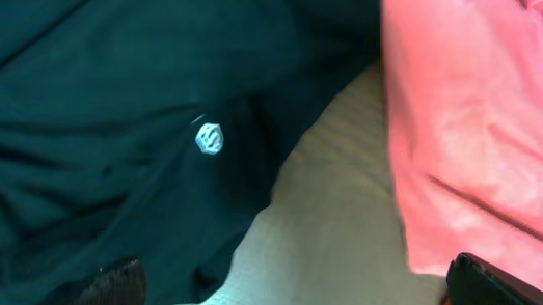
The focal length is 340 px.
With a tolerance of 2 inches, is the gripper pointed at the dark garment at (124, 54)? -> No
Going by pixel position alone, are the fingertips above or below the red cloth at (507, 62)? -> Below
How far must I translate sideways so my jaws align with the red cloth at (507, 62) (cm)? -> Right by 17.5 centimetres
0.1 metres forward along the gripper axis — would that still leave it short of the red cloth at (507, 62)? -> Yes
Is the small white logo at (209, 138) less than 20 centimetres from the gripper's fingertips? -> Yes
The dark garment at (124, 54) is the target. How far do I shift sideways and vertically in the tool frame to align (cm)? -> Left by 12.7 centimetres / up by 2.9 centimetres
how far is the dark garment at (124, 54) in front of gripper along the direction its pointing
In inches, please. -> 7.1 inches
